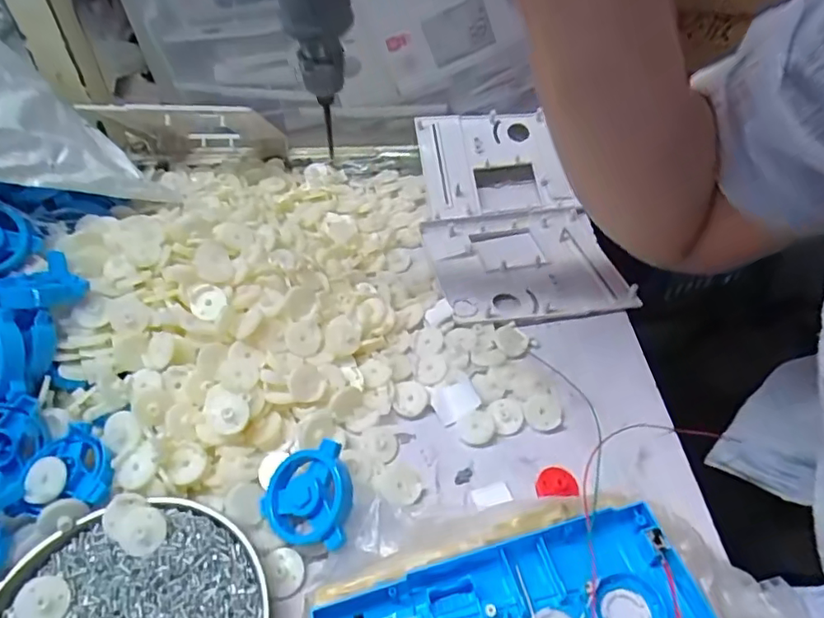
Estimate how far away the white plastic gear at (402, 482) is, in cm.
33.1
